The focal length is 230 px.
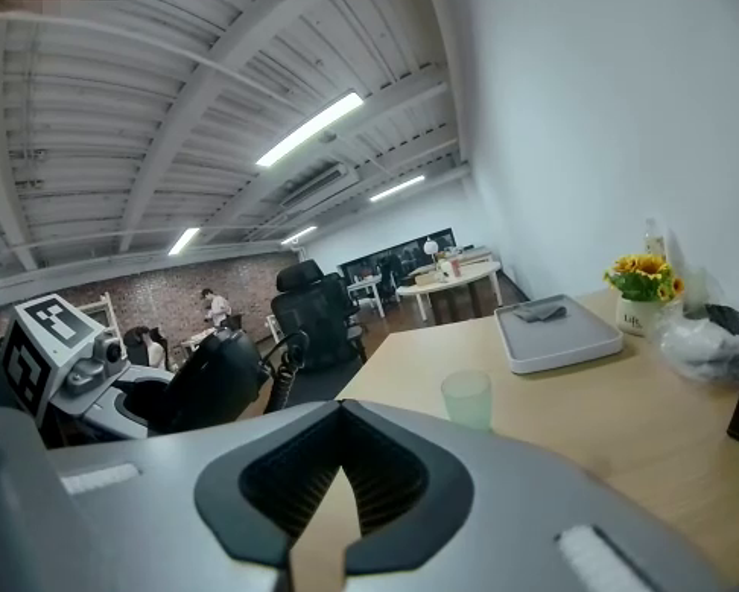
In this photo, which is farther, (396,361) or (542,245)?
(542,245)

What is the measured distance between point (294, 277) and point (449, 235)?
397.4 centimetres

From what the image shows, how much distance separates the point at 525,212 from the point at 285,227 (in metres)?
4.40

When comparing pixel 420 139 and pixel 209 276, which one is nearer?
pixel 420 139

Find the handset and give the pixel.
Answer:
(201,385)

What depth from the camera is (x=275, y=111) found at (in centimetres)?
197.2

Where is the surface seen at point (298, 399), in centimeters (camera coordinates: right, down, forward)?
(-38.7, 58.2, 118.5)

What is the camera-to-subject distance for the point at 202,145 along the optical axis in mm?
1955

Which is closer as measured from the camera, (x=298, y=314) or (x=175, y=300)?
(x=298, y=314)

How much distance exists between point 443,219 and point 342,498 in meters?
5.02

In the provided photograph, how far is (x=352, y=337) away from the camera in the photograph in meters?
1.20

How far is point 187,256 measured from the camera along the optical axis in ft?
12.85

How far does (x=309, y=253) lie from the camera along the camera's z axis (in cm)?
485.3

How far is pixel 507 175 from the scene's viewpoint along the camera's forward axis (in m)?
1.98

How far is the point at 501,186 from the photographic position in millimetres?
2370

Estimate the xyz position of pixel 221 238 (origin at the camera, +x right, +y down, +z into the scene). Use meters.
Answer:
(-3.265, -1.282, 4.394)

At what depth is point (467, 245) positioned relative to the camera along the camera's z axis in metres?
4.70

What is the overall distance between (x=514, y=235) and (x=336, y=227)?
11.252ft
